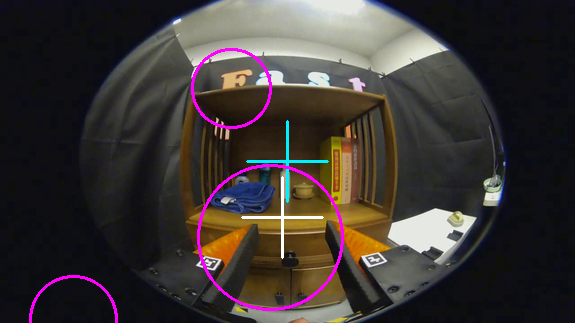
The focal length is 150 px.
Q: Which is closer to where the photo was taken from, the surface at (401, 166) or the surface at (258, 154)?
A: the surface at (258, 154)
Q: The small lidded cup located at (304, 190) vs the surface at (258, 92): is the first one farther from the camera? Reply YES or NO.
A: YES
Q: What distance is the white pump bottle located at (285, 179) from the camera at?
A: 648 millimeters
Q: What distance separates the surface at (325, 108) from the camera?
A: 488 millimeters
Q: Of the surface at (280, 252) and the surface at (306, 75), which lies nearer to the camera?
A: the surface at (280, 252)
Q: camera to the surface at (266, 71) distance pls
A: 1114 millimeters
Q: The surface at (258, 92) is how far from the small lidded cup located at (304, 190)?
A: 474 millimeters
